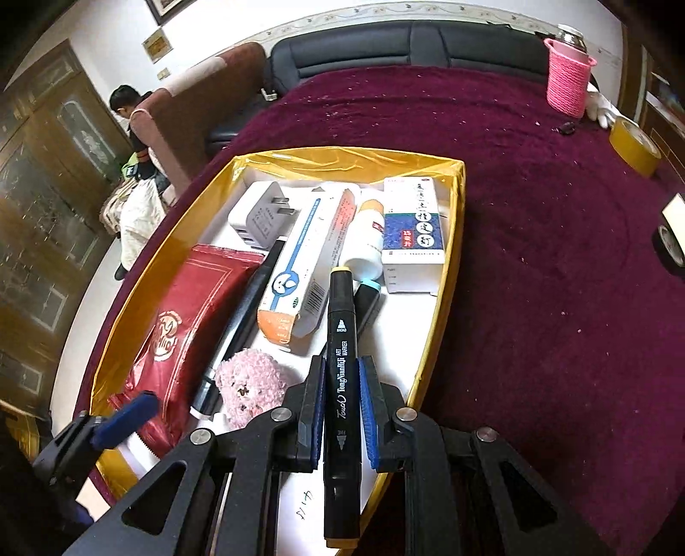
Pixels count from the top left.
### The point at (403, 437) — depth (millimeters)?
Approximately 72 millimeters.

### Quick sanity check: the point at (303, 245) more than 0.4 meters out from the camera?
No.

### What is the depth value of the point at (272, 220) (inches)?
Approximately 8.0 inches.

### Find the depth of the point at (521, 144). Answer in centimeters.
Approximately 21.8 centimeters.

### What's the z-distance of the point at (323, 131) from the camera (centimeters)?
Approximately 30.3 centimeters.

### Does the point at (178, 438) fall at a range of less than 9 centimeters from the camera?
No.

